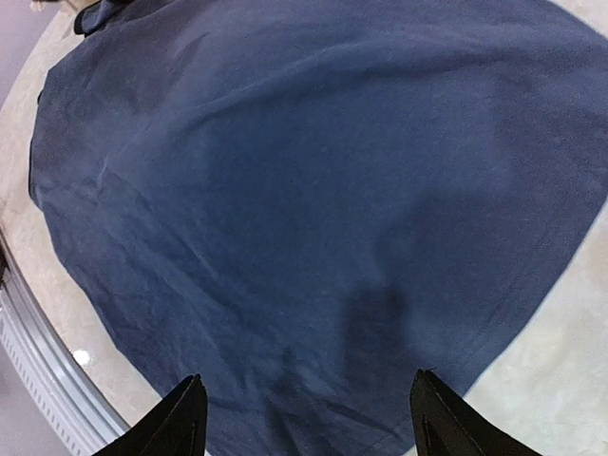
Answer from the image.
What is the distance between the camera and the point at (218, 397) (centimeters)? No need to be exact. Number only. 22
Tell me the distance from the viewpoint to the point at (521, 200). (Unit: centimeters) No need to be exact. Number only. 19
How far does the camera sit from the point at (462, 242) (centimeters)? No need to be exact. Number only. 19
Estimate the camera's range to the point at (475, 246). (Unit: centimeters) No need to be exact. Number only. 19
